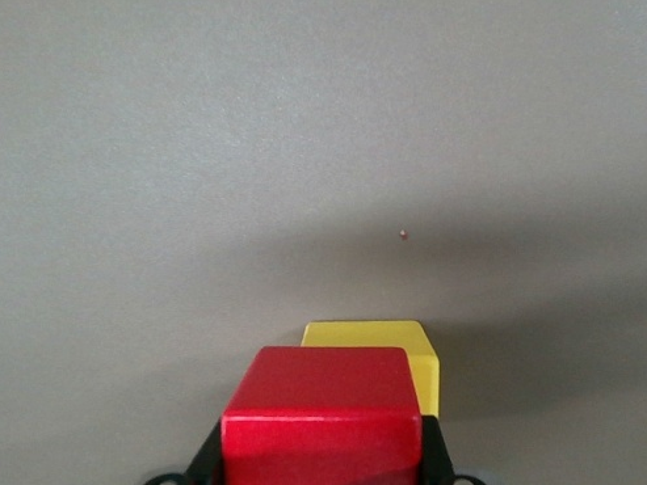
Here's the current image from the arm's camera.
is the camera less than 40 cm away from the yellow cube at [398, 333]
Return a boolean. true
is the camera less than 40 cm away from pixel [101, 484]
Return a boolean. true
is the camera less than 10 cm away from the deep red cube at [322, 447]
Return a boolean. false
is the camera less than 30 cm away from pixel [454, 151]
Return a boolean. true
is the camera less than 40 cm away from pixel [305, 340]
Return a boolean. true
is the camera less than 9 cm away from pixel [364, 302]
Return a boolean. false
